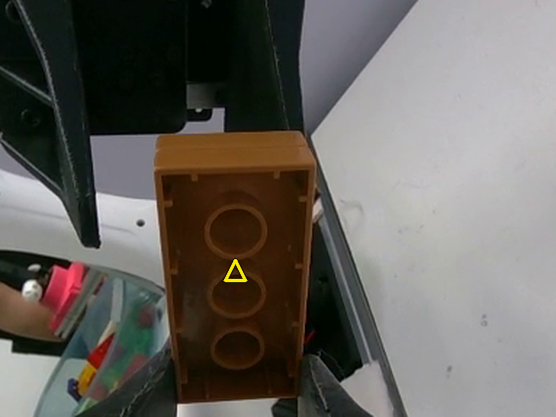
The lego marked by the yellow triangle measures 3.2 centimeters across.
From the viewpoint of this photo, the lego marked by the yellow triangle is 12.5 centimeters away.
